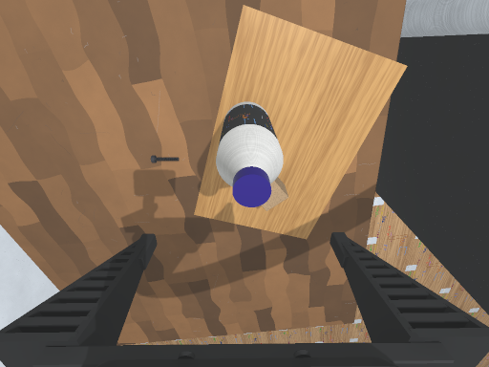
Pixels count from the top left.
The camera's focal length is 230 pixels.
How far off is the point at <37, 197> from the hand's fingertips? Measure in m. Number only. 0.415
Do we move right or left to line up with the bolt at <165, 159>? left
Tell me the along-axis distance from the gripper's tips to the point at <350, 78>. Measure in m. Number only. 0.216
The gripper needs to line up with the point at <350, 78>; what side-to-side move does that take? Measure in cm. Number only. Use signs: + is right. +13.5
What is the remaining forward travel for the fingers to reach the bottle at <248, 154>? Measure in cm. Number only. 7.7
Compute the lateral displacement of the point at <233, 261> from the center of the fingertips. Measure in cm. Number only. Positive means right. -1.9
